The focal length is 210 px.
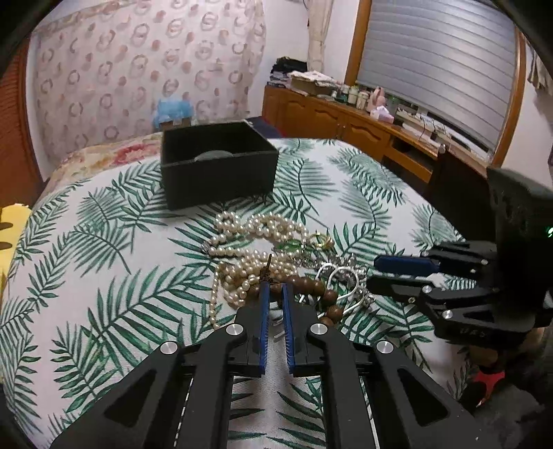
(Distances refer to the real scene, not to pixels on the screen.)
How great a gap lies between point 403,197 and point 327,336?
34.1 centimetres

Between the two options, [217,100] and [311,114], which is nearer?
[311,114]

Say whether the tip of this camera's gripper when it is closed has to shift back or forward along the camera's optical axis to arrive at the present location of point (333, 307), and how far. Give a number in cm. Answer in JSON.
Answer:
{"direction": "forward", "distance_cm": 2.2}

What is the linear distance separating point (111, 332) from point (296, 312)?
144 mm

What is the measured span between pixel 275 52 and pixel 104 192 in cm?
237.9

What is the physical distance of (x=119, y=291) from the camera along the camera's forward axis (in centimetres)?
14.0

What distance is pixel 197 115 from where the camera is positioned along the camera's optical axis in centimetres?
177.8

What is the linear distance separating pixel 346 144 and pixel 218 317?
47.3cm

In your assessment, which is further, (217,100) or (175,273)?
(217,100)

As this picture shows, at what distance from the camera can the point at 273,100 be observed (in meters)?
1.906

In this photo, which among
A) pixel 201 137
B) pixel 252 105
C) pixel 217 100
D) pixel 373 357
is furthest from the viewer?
pixel 252 105

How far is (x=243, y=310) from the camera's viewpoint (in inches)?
3.74

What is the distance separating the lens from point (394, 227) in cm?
25.6

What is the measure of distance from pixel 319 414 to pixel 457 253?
180 mm

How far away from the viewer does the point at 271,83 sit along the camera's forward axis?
1.883 m

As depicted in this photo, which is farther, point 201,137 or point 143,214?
point 201,137

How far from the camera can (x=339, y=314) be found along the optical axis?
14.8 cm

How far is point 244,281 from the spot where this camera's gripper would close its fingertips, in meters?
0.036

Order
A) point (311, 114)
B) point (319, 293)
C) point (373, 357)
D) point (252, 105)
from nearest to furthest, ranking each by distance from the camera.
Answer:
1. point (373, 357)
2. point (319, 293)
3. point (311, 114)
4. point (252, 105)

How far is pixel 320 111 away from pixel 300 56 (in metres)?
0.985

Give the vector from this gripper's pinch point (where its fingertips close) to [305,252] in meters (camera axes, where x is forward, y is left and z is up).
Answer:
(0.070, -0.027, 0.018)

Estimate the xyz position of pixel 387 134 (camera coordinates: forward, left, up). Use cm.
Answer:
(110.0, -70.4, 63.5)

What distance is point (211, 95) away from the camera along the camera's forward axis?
5.560 ft

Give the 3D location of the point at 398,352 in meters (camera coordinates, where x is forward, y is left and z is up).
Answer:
(0.060, -0.045, -0.043)

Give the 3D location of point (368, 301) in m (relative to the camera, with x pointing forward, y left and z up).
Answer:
(0.166, -0.080, -0.057)

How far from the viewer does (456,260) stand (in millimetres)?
135

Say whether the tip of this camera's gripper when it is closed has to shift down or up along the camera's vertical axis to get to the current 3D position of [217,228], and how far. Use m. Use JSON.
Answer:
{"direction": "up", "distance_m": 0.041}
